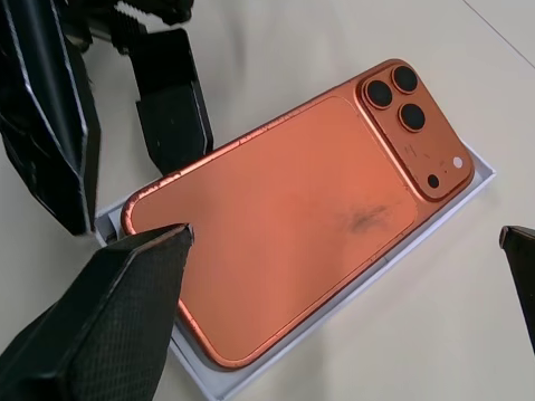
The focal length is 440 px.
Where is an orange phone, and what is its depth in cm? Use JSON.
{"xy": [304, 201], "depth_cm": 18.7}
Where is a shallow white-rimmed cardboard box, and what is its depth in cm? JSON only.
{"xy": [219, 385], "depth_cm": 17.5}
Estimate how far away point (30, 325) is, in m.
0.060
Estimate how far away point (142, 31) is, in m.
0.178
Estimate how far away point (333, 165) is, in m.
0.198
